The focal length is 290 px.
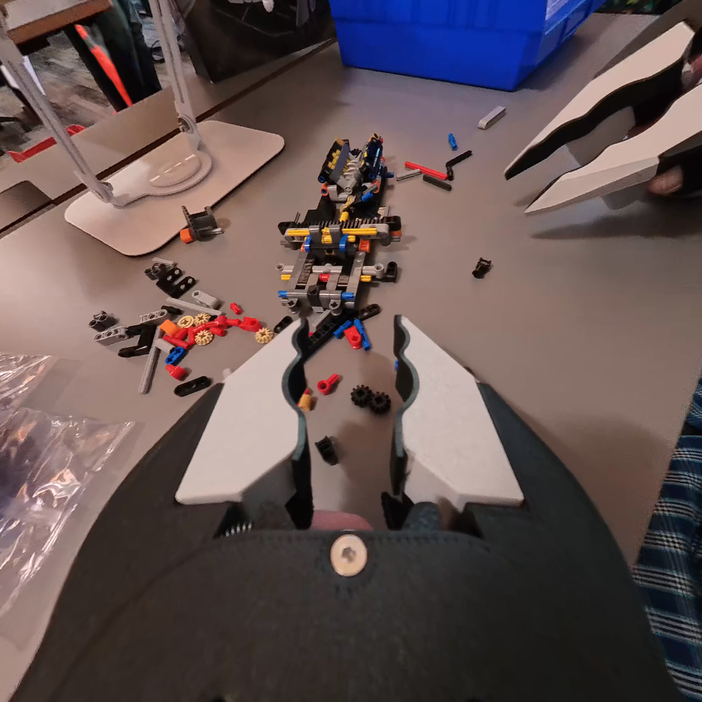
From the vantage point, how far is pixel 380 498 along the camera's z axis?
6.05 inches

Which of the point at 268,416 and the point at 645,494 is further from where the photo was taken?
the point at 645,494

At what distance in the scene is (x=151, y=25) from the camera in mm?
2869

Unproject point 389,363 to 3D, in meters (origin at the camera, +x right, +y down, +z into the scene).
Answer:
(0.025, 0.008, 0.192)

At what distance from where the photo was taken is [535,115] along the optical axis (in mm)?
314

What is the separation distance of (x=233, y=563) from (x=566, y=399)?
0.605 ft

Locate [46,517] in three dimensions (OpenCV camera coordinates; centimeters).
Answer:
(-16.6, 9.1, 16.1)

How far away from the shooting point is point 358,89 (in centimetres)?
40.2

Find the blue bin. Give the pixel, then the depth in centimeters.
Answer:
[437, 41], 35.1 centimeters

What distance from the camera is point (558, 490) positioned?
0.063m

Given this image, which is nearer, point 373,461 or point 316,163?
point 373,461

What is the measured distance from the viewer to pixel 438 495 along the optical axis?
0.064 m

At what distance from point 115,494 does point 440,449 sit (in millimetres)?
72

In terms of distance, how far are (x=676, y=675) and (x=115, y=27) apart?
267.1cm

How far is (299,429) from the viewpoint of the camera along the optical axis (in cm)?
7.7

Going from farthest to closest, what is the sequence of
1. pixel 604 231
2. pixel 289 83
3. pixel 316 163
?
1. pixel 289 83
2. pixel 316 163
3. pixel 604 231

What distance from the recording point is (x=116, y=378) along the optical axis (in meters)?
0.212

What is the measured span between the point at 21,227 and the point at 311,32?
53.2 centimetres
